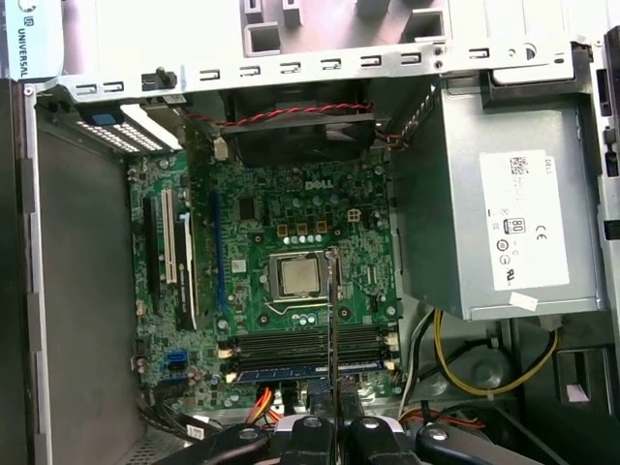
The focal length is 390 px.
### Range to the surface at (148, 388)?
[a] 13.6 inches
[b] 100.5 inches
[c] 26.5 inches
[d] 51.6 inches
[a]

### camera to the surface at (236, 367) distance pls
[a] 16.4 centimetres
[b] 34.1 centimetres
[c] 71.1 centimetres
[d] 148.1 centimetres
[b]

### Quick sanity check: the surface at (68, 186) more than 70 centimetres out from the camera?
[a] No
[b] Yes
[a]

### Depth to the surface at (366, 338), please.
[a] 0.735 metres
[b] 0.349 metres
[b]

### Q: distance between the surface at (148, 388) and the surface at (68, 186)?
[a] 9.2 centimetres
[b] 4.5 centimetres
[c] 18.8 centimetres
[c]

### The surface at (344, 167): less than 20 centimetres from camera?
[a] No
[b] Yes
[a]

